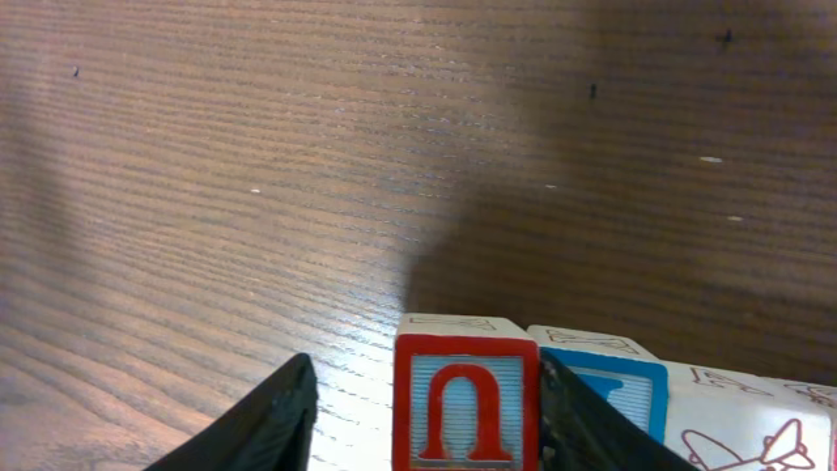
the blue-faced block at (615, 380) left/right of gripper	right
